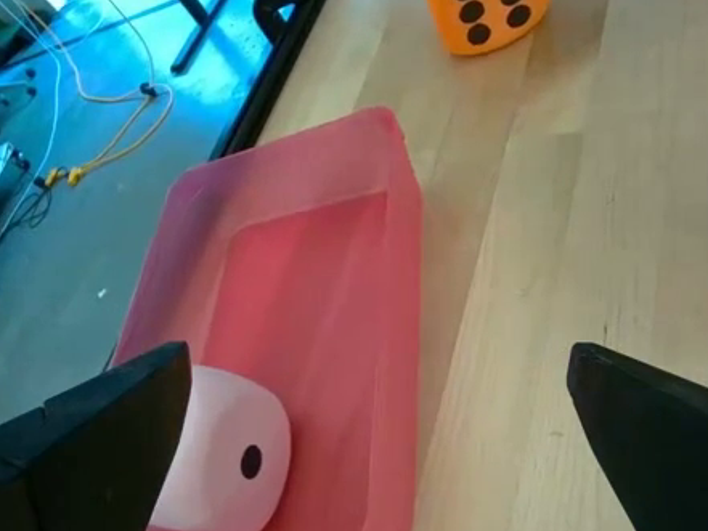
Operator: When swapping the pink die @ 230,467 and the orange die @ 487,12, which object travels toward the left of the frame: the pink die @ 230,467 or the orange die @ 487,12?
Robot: the orange die
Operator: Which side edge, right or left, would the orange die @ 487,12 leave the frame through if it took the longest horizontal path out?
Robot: left
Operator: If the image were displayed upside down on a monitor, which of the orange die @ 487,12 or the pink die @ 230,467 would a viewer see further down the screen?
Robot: the orange die
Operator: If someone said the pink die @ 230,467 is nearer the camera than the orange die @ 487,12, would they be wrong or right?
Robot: right
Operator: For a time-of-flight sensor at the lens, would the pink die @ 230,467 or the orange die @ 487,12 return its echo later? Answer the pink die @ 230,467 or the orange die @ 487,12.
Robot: the orange die
